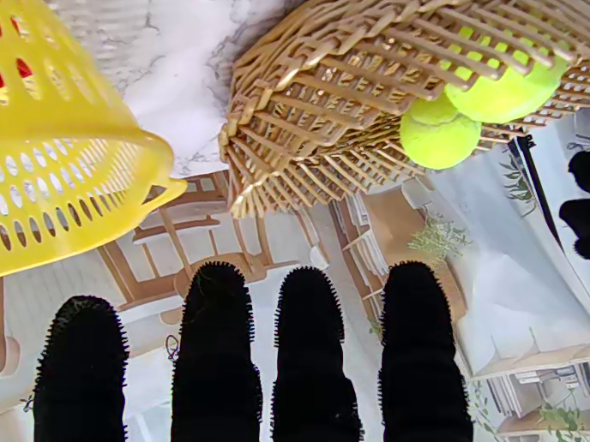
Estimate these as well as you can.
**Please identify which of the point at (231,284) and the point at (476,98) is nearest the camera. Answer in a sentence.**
Between the point at (231,284) and the point at (476,98), the one closer to the camera is the point at (231,284).

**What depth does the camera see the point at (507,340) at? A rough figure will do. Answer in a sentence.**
From the viewpoint of this photo, the point at (507,340) is 1098 mm away.

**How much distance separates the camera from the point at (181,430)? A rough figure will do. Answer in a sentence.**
From the viewpoint of this photo, the point at (181,430) is 92 mm away.

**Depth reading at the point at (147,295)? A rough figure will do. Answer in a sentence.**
From the lens, the point at (147,295) is about 657 mm away.

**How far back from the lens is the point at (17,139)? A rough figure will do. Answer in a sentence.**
In camera coordinates, the point at (17,139) has a depth of 107 mm.

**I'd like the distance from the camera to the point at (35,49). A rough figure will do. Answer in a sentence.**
The depth of the point at (35,49) is 126 mm.

